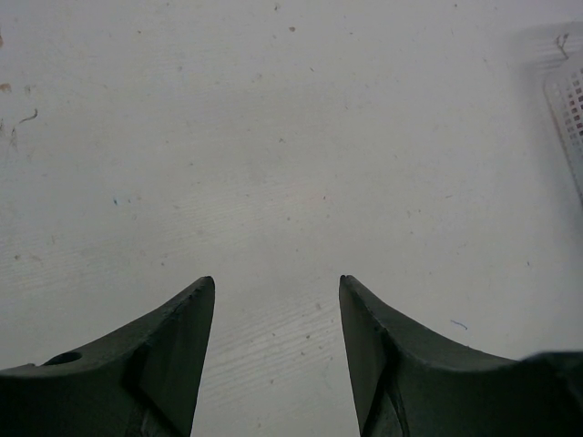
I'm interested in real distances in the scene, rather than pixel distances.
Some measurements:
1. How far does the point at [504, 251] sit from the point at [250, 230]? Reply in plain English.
Between the point at [250, 230] and the point at [504, 251], the distance is 12.5 inches.
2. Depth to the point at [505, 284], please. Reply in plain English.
The distance between the lens and the point at [505, 284] is 16.7 inches.
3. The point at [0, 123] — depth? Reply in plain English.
The point at [0, 123] lies at roughly 10.5 inches from the camera.
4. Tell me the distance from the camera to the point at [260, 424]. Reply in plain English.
The image puts the point at [260, 424] at a depth of 11.9 inches.
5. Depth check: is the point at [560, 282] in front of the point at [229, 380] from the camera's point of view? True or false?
False
